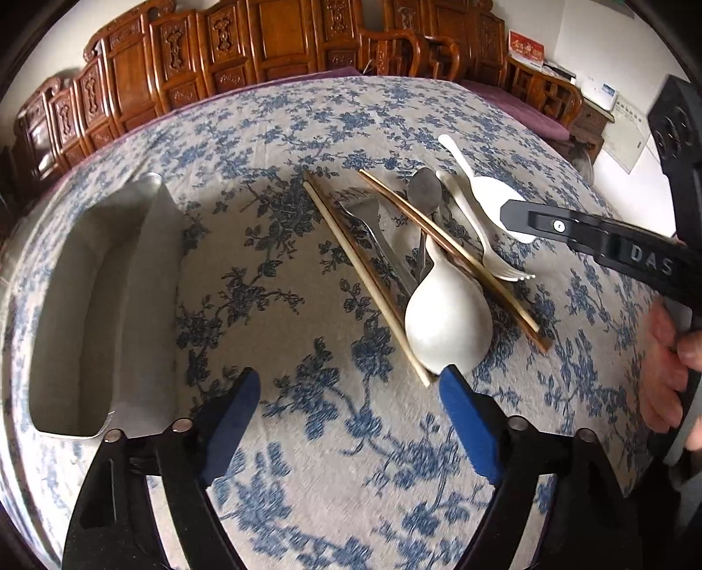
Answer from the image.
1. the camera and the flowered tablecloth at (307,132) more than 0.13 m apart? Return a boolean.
True
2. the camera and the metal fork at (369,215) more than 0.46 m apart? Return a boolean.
False
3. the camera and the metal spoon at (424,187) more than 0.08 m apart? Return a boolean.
True
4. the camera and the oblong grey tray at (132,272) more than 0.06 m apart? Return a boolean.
True
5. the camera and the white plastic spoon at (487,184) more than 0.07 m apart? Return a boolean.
True
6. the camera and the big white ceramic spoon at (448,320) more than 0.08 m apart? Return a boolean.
True
